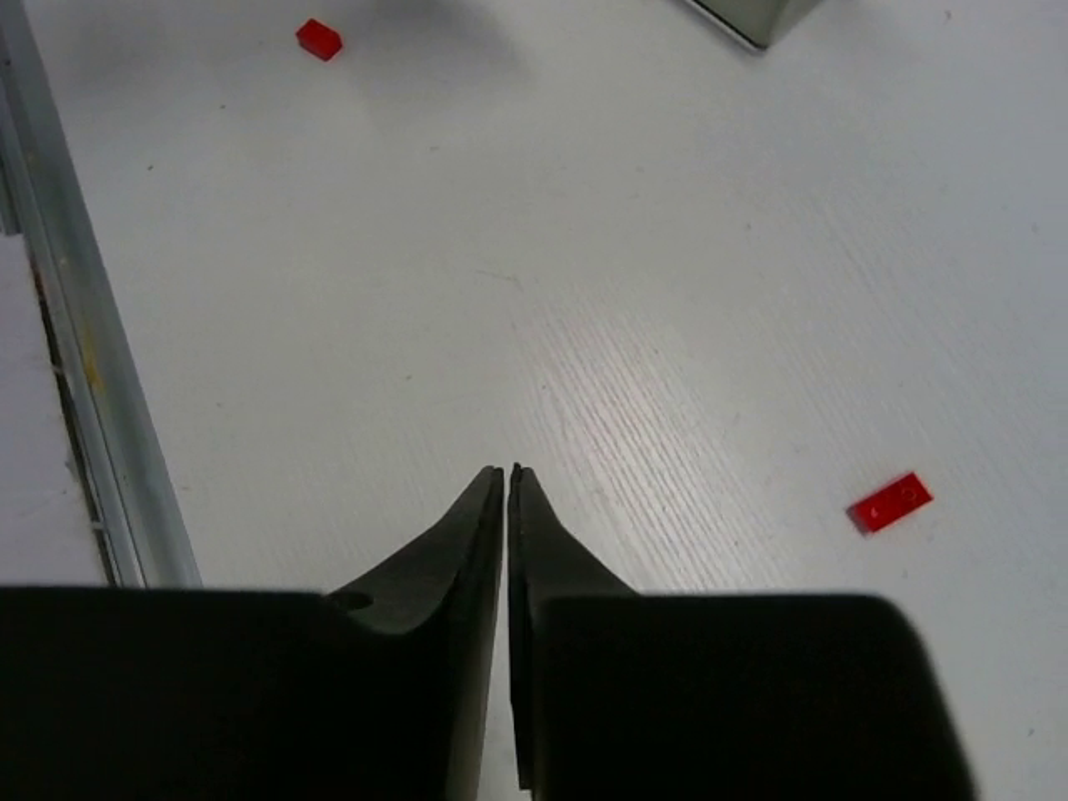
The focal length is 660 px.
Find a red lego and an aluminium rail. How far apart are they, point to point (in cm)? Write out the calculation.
Red lego: at (890, 501), depth ≈ 31.0 cm
Aluminium rail: at (102, 384), depth ≈ 35.4 cm
Offset across the image ≈ 41.0 cm
Depth offset = 35.4 − 31.0 = 4.4 cm
Straight-line distance = √(offset across the image² + depth offset²) = √(41.0² + 4.4²) = 41.2 cm
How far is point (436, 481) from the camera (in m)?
0.332
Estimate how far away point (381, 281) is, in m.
0.365
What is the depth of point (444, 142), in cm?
38.9
